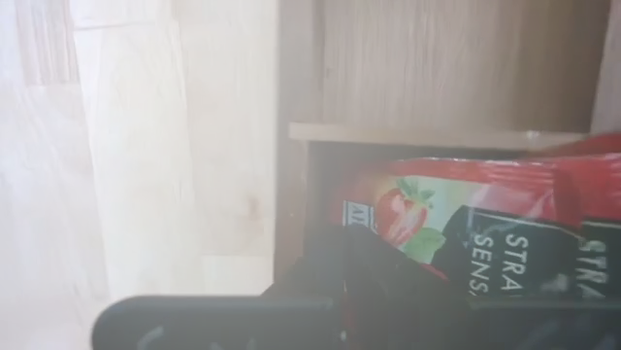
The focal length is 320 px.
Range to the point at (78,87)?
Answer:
about 13.4 cm
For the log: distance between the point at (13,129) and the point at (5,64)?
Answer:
about 2.8 cm
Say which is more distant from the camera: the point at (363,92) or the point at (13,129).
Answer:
the point at (13,129)
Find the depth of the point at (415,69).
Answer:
about 11.7 cm
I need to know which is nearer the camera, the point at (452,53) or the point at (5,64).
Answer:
the point at (452,53)
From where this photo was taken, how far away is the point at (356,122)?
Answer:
about 12.2 cm
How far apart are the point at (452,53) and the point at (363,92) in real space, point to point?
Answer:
about 3.5 cm
